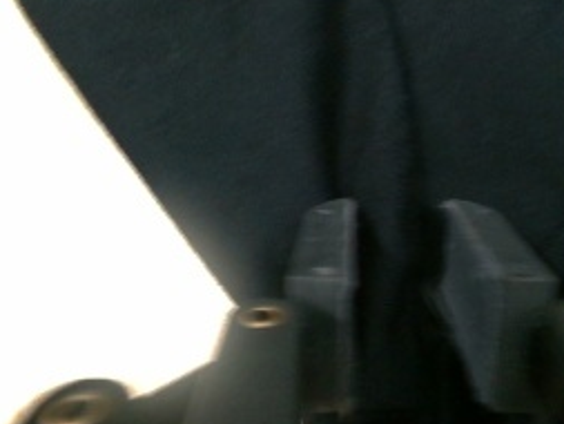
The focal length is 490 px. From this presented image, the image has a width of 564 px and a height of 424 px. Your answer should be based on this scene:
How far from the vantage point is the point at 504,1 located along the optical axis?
0.146 m

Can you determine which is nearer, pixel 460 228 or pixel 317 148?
pixel 460 228

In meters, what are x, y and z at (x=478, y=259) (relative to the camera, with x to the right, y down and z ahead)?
(0.034, 0.008, 0.079)

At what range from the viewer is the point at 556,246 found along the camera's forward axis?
0.144 meters

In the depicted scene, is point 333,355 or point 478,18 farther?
point 478,18

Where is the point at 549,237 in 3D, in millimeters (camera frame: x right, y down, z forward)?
(86, 8, 145)

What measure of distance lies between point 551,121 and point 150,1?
0.430ft

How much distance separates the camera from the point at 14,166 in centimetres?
16.5

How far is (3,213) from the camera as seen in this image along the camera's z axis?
0.162 metres

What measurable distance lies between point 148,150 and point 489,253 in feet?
0.361

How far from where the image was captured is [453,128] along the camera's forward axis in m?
0.148

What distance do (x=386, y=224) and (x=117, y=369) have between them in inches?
3.32

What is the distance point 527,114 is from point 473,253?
0.285 feet

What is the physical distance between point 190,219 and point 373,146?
0.190 feet

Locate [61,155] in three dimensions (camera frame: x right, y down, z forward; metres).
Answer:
(-0.067, -0.018, 0.161)

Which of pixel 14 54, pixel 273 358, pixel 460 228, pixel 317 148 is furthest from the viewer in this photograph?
pixel 14 54

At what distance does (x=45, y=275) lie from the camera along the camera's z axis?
153mm

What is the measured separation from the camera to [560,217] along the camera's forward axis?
0.472 feet

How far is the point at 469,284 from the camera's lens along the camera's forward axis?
84mm

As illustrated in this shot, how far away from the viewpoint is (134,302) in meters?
0.145

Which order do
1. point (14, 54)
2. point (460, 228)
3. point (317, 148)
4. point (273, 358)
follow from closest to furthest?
point (273, 358) < point (460, 228) < point (317, 148) < point (14, 54)

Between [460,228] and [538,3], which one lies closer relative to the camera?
[460,228]

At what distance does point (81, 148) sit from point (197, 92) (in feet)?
0.127
